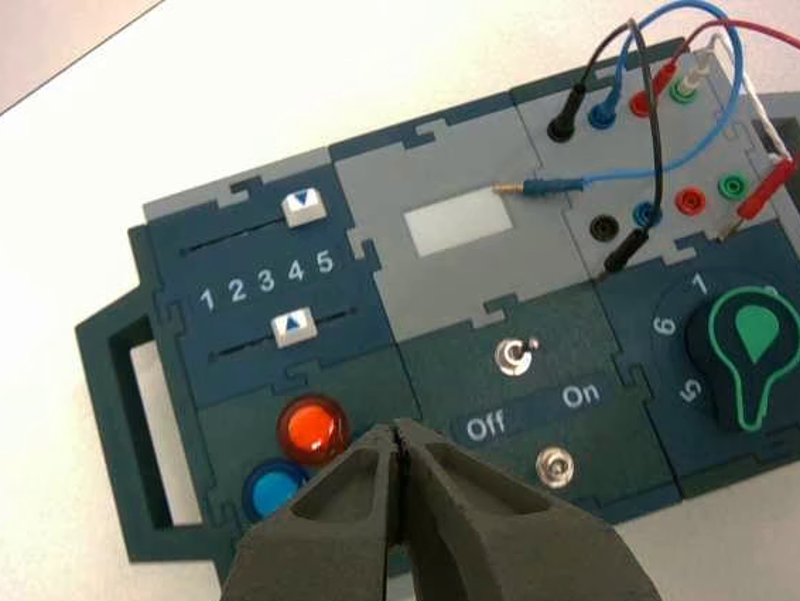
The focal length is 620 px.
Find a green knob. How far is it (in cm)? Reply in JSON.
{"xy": [748, 347], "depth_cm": 26.2}
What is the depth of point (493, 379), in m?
0.283
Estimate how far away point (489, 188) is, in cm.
30.4
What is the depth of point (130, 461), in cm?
28.1
